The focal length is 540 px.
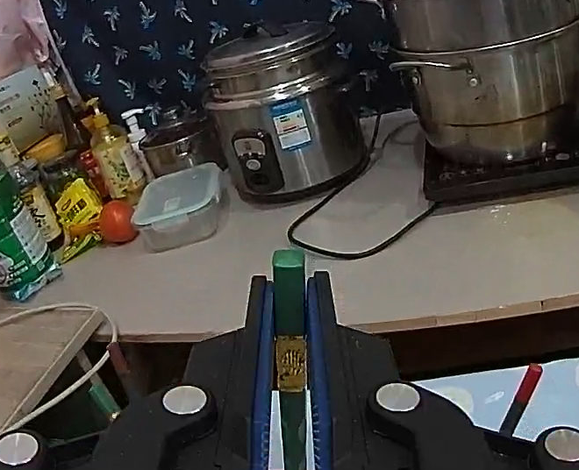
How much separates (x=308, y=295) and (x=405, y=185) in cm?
74.8

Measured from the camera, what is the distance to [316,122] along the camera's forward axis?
0.837 meters

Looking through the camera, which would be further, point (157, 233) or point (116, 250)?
point (116, 250)

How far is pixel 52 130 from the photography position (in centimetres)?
116.2

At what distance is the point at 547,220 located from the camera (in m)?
0.639

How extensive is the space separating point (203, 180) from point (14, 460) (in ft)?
2.869

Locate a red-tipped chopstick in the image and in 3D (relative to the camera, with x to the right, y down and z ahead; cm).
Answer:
(518,400), at (11.5, 8.7, 25.0)

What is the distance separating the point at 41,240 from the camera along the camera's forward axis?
89.0 cm

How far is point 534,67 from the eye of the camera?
60.8cm

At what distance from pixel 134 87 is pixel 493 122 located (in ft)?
2.865

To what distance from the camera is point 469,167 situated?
0.721 meters

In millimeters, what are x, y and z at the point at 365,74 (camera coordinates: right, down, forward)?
(153, -318, 1048)

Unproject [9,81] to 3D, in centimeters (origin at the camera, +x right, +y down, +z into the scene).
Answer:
(-63.7, -33.0, 107.8)

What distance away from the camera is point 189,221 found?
0.853m

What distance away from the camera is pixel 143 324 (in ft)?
2.340

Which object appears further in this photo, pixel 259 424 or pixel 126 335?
pixel 126 335

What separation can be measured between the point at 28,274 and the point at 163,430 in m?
0.891

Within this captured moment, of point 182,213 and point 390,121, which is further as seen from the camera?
point 390,121

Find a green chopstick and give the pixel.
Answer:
(290, 447)
